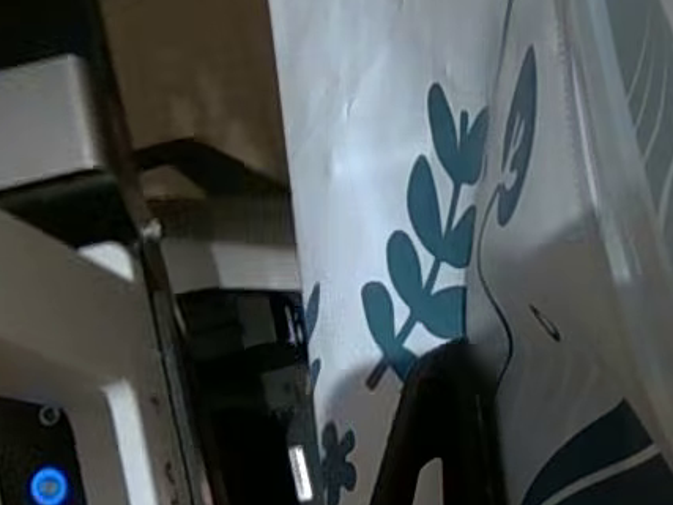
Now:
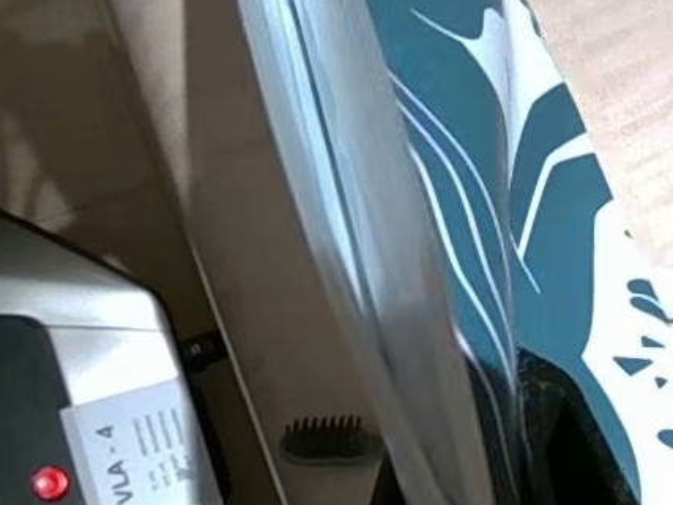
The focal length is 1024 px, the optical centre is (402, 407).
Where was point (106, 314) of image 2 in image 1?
hidden
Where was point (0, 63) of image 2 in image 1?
hidden
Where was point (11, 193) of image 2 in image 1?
hidden
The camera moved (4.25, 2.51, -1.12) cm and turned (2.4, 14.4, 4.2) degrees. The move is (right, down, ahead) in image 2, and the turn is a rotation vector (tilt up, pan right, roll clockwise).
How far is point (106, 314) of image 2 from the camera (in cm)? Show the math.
In image 1: hidden, so can't triangulate
Estimated depth ≈ 79.4 cm
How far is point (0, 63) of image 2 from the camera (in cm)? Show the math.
In image 1: hidden, so can't triangulate
Estimated depth ≈ 105.4 cm
